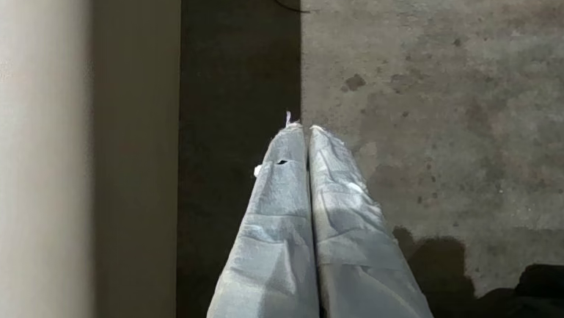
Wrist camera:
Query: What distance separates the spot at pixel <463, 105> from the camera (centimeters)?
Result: approximately 61.7cm
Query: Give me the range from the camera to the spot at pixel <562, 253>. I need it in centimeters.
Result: approximately 61.8cm
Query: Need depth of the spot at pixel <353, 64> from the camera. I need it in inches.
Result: approximately 24.2in
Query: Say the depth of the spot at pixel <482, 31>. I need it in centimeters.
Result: approximately 61.8cm
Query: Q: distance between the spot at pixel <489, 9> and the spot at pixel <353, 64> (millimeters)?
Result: approximately 185mm
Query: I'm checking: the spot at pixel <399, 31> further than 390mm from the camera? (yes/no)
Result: yes
